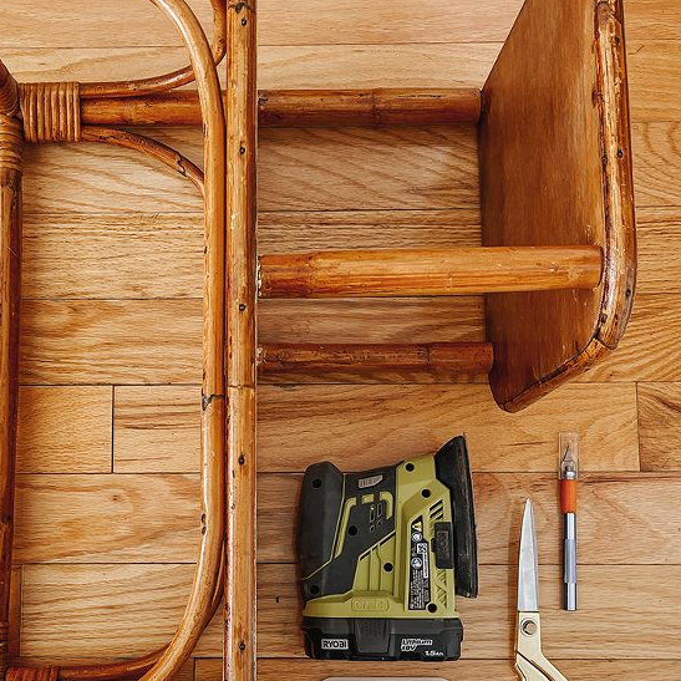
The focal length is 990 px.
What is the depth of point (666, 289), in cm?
92.3
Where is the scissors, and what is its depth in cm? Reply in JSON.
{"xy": [542, 670], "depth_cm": 87.3}
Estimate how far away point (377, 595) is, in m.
0.834
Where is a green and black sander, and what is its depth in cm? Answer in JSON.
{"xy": [387, 557], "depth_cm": 83.5}
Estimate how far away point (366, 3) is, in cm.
96.0
